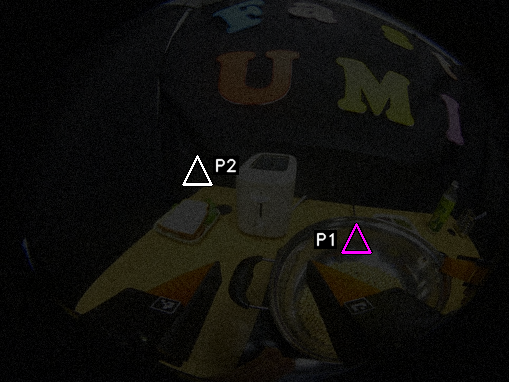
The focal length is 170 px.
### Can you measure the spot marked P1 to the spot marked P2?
0.676 m.

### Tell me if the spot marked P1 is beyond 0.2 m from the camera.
Yes.

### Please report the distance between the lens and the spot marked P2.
0.724 m.

